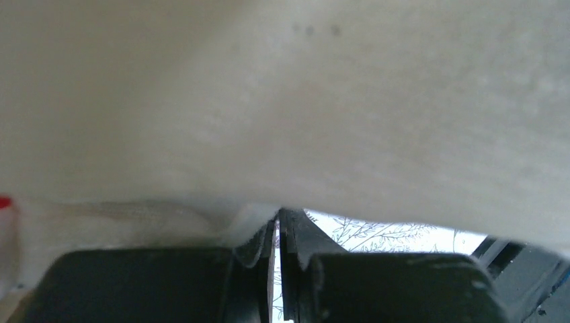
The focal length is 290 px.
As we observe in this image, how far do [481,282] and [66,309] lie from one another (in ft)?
0.14

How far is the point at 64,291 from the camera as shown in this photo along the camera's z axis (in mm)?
30

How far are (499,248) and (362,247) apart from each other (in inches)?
4.66

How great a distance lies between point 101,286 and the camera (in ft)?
0.10

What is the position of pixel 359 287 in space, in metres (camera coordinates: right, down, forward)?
(0.008, 0.013, 0.031)

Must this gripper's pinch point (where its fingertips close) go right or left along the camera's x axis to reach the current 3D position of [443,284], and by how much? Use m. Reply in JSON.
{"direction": "right", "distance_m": 0.019}

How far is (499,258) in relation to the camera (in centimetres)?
23.5

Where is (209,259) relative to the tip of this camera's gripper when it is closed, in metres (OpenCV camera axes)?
(-0.007, -0.008, -0.116)

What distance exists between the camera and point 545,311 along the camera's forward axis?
259mm

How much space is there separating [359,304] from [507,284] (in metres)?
0.29

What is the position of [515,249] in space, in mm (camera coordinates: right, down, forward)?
(188, 69, 235)

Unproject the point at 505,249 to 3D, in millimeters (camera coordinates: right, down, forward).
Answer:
(179, 69, 233)

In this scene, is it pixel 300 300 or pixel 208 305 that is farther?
pixel 300 300

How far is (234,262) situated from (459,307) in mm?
26

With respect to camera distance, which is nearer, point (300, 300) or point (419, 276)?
point (419, 276)

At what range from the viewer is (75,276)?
0.103 ft

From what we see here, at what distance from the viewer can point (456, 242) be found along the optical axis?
225mm

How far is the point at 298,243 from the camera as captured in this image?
0.267ft

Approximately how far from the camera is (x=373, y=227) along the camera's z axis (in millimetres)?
209

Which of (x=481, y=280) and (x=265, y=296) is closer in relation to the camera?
(x=481, y=280)

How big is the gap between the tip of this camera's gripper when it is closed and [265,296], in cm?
9.2

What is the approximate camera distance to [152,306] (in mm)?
30

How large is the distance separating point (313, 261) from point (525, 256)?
0.29 m
